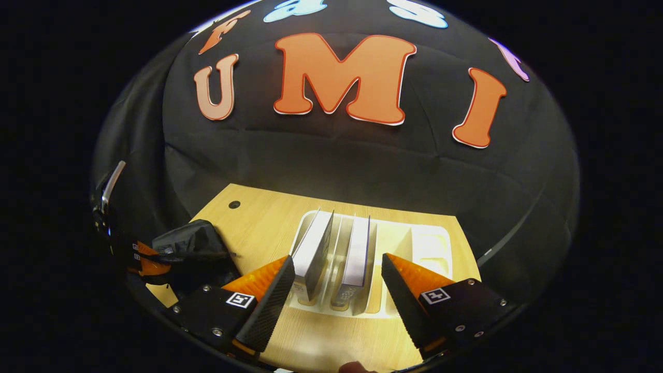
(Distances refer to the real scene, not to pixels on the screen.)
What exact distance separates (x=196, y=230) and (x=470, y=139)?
927 millimetres

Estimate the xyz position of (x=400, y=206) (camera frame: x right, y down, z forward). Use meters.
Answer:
(0.271, 0.072, 0.626)

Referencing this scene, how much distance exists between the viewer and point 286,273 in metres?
0.12

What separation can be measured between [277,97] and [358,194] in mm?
474

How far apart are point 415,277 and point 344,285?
0.12 metres

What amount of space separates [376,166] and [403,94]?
0.866ft

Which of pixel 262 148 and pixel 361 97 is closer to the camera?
pixel 361 97

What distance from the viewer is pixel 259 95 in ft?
1.29

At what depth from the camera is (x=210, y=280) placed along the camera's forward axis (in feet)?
0.95

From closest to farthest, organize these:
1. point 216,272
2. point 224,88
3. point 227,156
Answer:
1. point 216,272
2. point 224,88
3. point 227,156

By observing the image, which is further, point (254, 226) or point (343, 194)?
point (343, 194)

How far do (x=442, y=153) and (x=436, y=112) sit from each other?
0.483ft

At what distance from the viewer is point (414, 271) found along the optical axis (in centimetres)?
10.5

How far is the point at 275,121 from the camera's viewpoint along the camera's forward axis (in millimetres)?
459

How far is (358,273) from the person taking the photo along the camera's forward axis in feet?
0.66

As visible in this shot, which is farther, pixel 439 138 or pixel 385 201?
pixel 385 201

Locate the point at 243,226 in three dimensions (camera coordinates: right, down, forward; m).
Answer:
(-0.325, 0.147, 0.537)

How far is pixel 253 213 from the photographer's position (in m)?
0.60

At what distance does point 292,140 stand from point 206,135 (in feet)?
1.46

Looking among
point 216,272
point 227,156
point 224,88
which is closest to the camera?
point 216,272

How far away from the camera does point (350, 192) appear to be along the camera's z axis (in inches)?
24.76

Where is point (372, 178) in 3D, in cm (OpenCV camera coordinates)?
(13.5, -4.7, 55.4)

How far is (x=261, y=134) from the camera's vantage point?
1.657 feet
